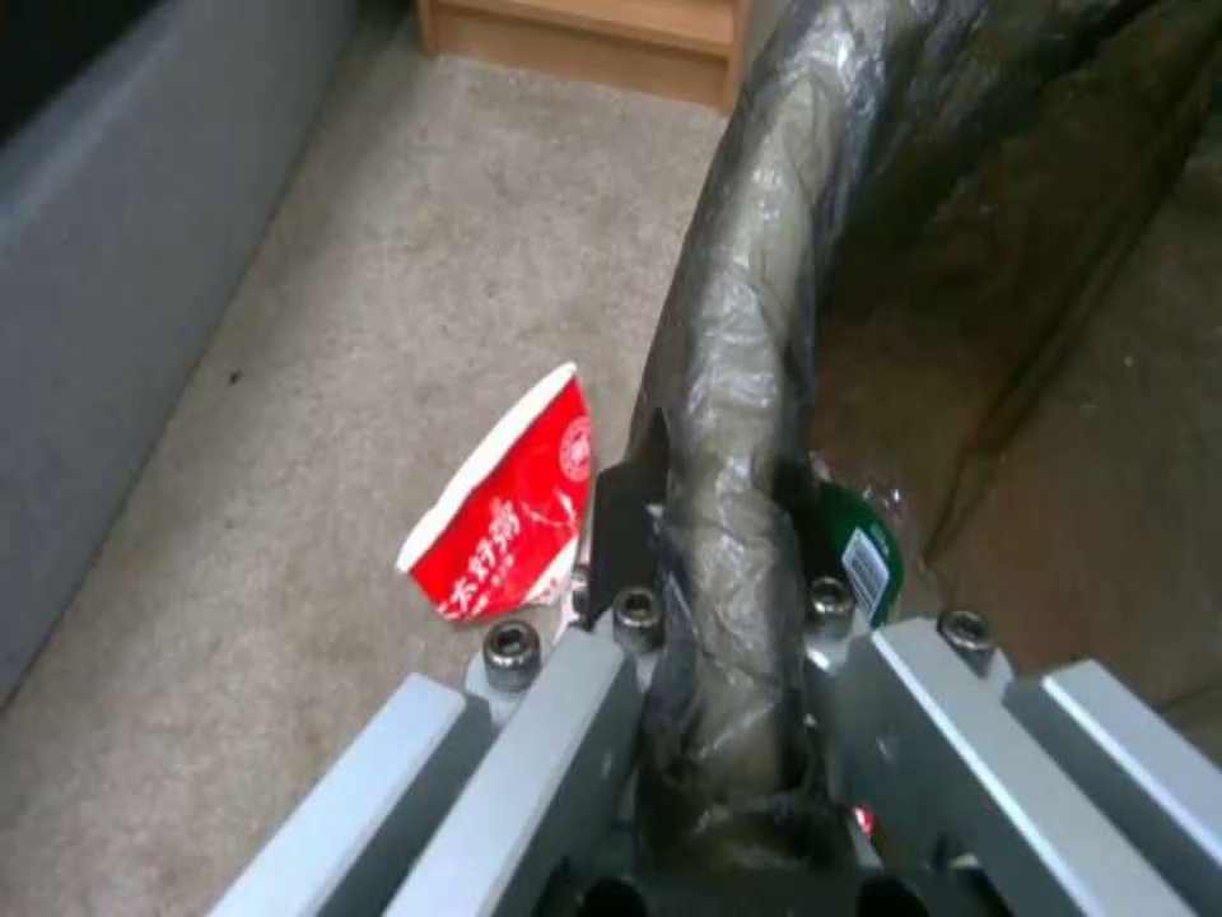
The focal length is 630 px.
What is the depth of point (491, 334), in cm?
59.3
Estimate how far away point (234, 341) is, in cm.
56.4
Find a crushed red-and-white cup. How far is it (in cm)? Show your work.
Location: (507, 516)
Edge pixels: (467, 459), (577, 544)
Apparent span = √((577 − 467)² + (544 − 459)²) = 139 px
Actual span ≈ 9.9 cm
Depth = focal length × actual span ÷ apparent span = 630 × 9.9 ÷ 139 = 44.9 cm
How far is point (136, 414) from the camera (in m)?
0.475
